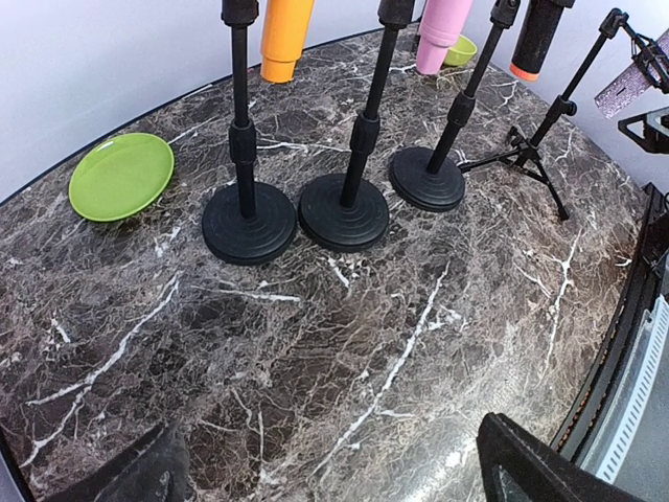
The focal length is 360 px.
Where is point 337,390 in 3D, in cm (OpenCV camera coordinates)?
(1.1, 13.2, 32.7)

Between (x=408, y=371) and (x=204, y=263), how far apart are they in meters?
0.24

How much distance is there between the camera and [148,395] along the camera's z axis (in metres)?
0.30

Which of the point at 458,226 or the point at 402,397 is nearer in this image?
the point at 402,397

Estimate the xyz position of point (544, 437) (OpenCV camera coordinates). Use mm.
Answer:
(245, 208, 314)

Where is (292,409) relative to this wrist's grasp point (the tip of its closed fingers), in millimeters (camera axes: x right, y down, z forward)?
(-34, 93, 221)

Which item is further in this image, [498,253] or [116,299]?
[498,253]

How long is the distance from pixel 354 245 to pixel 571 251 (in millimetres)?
340

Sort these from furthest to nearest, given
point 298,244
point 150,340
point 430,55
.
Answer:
point 298,244 → point 150,340 → point 430,55

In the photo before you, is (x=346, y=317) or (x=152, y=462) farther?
(x=346, y=317)

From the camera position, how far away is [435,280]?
400mm

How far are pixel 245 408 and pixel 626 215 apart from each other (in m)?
0.72

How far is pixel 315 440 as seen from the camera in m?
0.30

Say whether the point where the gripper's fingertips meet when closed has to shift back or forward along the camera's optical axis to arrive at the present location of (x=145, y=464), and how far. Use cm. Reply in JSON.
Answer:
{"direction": "back", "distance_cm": 2.4}

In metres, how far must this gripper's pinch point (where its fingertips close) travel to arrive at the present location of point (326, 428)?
0.24

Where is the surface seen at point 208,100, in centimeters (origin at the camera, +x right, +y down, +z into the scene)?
(-18.5, -24.0, 51.4)

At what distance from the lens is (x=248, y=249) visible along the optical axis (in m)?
0.38

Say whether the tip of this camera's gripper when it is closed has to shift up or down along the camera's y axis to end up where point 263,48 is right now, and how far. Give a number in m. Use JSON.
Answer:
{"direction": "up", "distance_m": 0.201}

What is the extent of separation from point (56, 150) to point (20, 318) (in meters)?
0.27

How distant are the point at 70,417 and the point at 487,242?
52.9 centimetres

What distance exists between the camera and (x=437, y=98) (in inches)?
23.18

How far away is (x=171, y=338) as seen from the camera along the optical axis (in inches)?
13.06

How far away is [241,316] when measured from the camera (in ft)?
1.16

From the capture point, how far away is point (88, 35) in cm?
34.6

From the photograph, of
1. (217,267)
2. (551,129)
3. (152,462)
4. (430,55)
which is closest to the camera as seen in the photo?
(152,462)

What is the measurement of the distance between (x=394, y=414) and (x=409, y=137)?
39.3cm

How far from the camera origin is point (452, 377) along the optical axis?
34.5 centimetres
